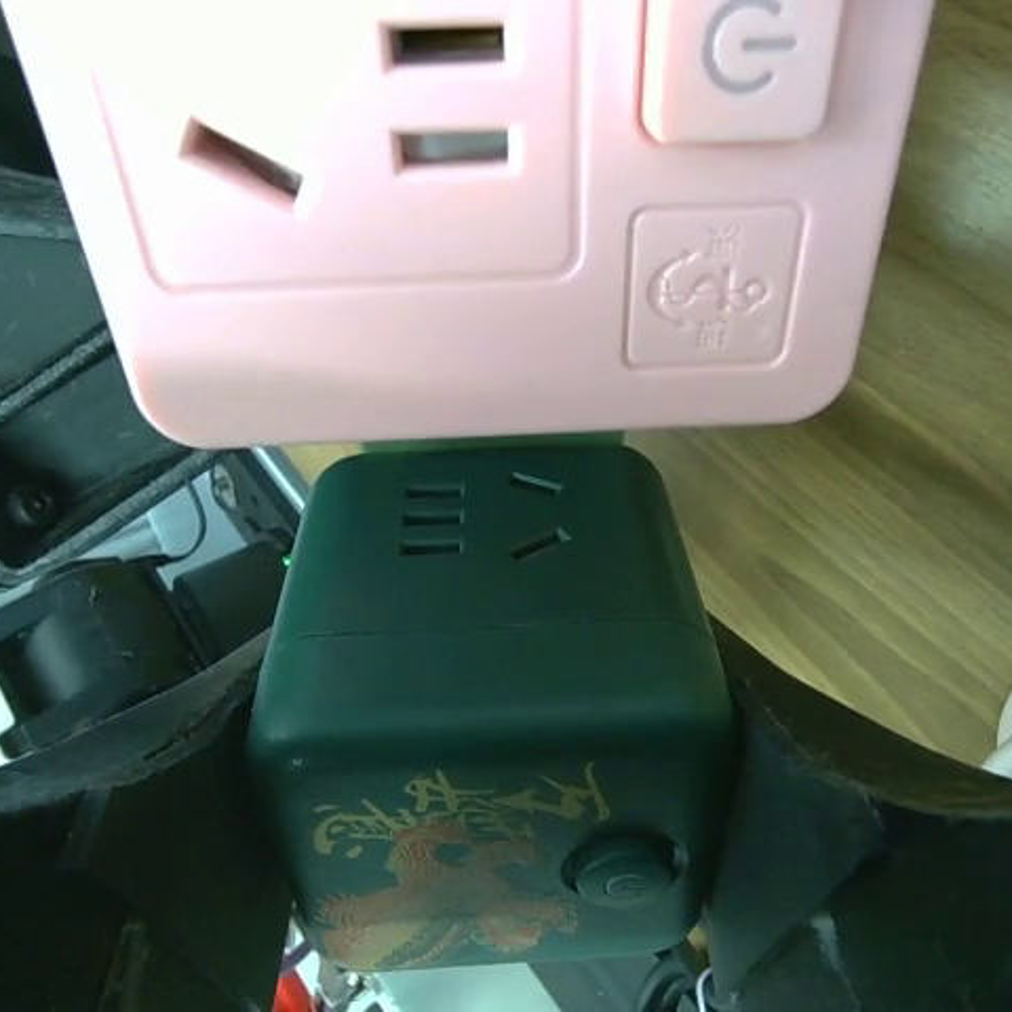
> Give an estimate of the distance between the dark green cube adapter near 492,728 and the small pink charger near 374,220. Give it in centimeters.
5.1
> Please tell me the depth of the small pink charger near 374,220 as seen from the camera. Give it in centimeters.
7.5
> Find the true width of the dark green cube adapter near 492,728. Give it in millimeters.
51
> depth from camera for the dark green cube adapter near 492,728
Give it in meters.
0.086
